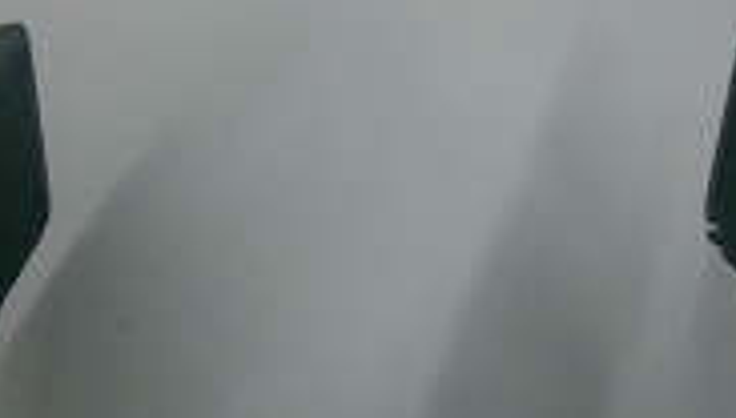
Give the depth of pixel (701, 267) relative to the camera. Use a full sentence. From where the picture was taken, pixel (701, 267) is about 4.9 inches away.
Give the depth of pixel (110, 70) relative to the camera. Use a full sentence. From where the picture was taken, pixel (110, 70) is about 4.7 inches away.
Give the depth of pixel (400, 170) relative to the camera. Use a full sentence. From where the picture was taken, pixel (400, 170) is about 4.8 inches away.
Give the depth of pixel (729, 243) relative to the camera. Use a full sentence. From where the picture was taken, pixel (729, 243) is about 3.9 inches away.
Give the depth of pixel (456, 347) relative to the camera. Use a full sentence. From where the picture was taken, pixel (456, 347) is about 4.5 inches away.
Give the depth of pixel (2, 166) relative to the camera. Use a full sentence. From where the picture was taken, pixel (2, 166) is about 3.4 inches away.
